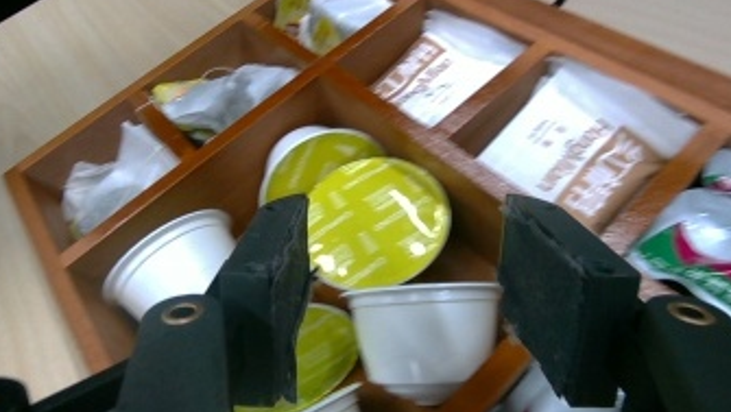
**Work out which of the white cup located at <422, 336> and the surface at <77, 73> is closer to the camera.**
the white cup located at <422, 336>

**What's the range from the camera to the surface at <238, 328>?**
about 73 millimeters

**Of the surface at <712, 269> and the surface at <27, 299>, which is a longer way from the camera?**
the surface at <27, 299>

